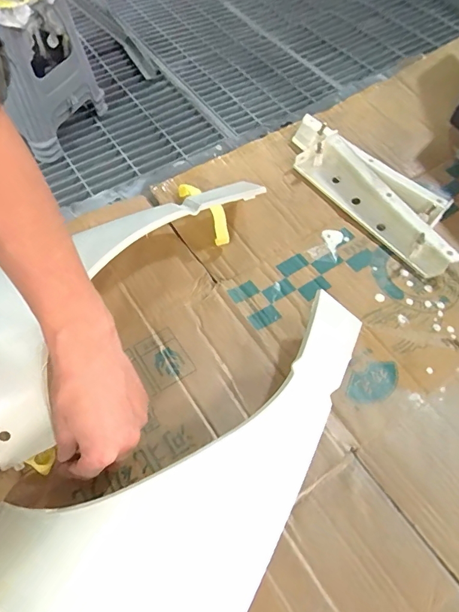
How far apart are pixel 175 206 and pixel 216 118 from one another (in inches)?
52.94

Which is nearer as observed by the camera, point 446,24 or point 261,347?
point 261,347

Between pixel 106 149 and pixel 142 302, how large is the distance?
1371 millimetres

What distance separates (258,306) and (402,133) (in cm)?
39.3

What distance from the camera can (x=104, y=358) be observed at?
0.304 meters

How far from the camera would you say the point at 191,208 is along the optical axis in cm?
49.1

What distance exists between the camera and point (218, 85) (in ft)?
5.981

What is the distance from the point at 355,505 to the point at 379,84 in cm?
64.3

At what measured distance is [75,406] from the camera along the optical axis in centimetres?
30.3

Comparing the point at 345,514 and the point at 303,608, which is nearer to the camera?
the point at 303,608

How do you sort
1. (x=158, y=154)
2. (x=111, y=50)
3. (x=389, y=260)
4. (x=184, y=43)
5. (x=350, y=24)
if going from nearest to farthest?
(x=389, y=260) → (x=158, y=154) → (x=111, y=50) → (x=184, y=43) → (x=350, y=24)

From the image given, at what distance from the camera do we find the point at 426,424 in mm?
422

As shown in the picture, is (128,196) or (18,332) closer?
(18,332)

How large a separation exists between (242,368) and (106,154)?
4.816ft

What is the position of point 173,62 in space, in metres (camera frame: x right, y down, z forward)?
(-0.279, -1.192, 2.018)

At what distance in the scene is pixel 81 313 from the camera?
29.2 cm

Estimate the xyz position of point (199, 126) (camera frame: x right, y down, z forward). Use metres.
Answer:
(-0.125, -0.732, 1.682)

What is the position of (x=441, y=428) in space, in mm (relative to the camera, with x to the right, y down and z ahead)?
(214, 125, 421)

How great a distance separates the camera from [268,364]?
1.444ft

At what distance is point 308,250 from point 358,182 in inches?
4.79

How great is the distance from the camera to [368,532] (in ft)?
1.186

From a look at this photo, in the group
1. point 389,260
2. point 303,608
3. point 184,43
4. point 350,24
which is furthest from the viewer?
point 350,24

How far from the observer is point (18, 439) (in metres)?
0.355
